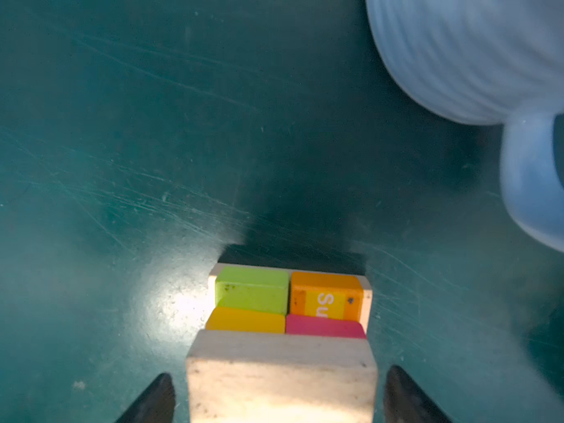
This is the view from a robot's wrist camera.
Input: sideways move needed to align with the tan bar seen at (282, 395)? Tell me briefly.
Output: Something like 0.4 cm right.
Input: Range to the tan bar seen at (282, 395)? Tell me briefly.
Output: Looks like 8.7 cm.
